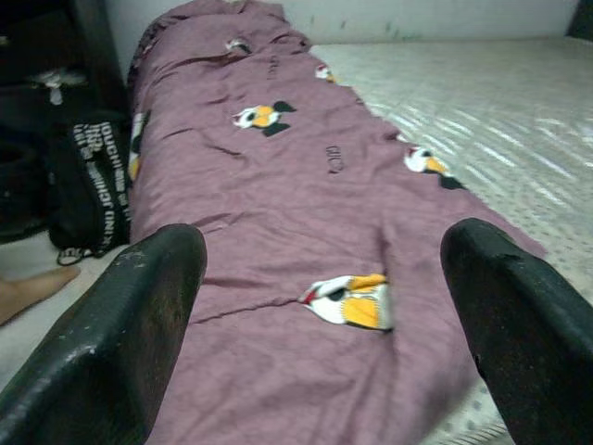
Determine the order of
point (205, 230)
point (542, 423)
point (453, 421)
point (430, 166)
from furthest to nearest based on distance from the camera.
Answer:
point (430, 166) > point (205, 230) > point (453, 421) > point (542, 423)

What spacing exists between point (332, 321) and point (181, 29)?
40.97 inches

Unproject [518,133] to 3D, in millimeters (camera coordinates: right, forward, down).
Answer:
(445, 757, -180)

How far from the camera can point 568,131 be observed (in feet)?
2.55

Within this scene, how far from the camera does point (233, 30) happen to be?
3.598 feet

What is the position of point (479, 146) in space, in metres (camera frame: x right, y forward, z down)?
(0.340, 0.704, -0.143)

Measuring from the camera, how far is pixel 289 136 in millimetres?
672

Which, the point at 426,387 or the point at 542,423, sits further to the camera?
the point at 426,387

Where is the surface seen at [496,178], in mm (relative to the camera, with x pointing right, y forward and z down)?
(321, 610, -72)

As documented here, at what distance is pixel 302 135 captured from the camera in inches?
26.55

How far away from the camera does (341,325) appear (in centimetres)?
33.4

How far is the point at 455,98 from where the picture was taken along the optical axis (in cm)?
92.0

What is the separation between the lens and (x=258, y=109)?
2.506 feet

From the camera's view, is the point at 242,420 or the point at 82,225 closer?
the point at 242,420

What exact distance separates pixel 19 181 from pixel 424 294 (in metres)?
1.05

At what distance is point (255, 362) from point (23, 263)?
930mm

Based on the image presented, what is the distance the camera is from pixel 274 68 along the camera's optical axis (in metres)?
0.97

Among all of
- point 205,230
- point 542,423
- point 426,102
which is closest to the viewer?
point 542,423

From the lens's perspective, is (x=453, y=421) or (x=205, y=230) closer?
(x=453, y=421)

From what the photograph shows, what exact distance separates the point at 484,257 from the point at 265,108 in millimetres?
742

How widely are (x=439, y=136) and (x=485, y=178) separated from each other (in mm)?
161

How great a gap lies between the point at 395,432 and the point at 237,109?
675mm

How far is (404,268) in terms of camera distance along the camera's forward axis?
1.185 ft
